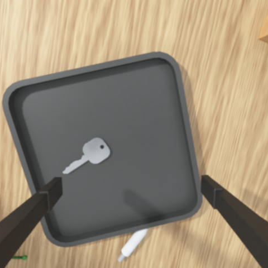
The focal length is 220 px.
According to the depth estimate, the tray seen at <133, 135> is 215 mm from the camera.
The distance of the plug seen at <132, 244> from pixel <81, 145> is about 113 mm.
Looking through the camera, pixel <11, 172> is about 219 mm away.
